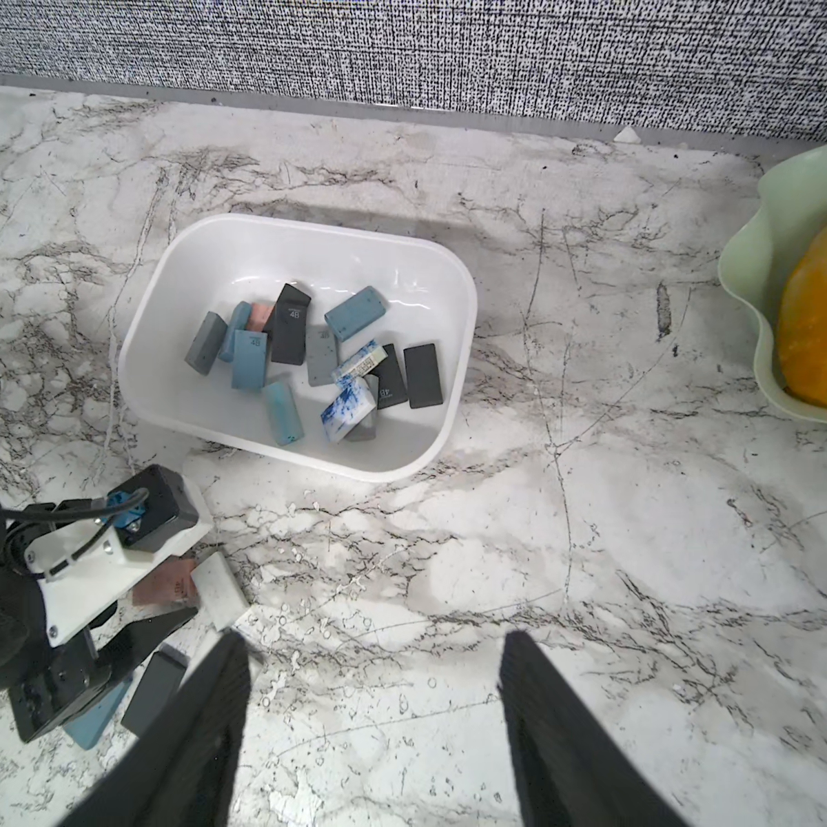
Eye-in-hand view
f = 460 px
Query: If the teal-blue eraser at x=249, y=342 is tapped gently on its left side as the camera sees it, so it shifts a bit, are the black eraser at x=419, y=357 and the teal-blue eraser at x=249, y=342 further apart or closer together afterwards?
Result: closer together
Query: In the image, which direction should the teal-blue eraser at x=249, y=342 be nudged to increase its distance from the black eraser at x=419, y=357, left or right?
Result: left
